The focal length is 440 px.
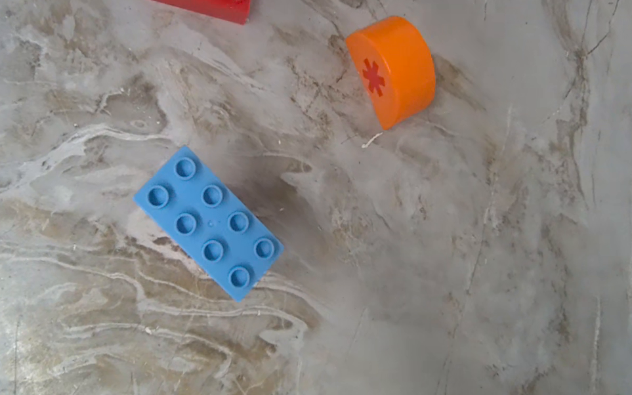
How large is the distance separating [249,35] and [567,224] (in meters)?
0.275

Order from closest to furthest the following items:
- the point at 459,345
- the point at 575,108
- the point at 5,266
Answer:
1. the point at 5,266
2. the point at 459,345
3. the point at 575,108

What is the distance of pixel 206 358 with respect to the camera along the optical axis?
26.9 cm

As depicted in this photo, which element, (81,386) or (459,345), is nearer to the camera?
(81,386)

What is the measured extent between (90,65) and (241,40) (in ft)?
0.296

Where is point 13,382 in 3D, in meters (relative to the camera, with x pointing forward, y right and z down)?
(0.239, -0.164, 0.094)

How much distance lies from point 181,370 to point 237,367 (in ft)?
0.110

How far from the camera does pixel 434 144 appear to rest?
0.318 meters

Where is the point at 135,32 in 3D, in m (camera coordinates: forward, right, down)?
(0.260, -0.108, -0.092)

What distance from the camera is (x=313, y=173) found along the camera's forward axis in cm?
29.1

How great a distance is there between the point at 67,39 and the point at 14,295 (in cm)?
13.7

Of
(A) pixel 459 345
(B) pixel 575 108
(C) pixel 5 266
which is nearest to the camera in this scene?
(C) pixel 5 266

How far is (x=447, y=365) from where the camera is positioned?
31.7 cm

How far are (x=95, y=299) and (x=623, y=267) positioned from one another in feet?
1.287

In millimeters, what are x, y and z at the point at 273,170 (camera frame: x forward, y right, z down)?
(284, -27, -17)

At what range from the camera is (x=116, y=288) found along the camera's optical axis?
25.5 cm

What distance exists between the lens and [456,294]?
1.051ft

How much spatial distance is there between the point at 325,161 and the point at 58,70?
166 millimetres

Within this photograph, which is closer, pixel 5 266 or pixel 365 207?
pixel 5 266

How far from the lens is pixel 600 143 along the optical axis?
363 mm

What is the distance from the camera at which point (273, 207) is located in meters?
0.283

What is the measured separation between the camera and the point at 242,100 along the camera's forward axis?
10.96 inches

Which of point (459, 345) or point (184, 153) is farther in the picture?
point (459, 345)
